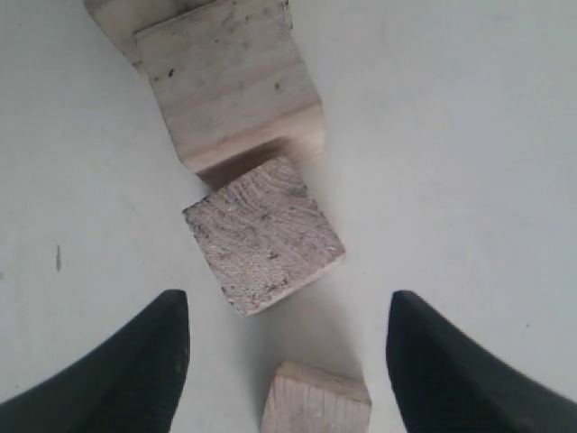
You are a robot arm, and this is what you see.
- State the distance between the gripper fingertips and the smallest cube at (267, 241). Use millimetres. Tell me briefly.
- Estimated at 56 mm.
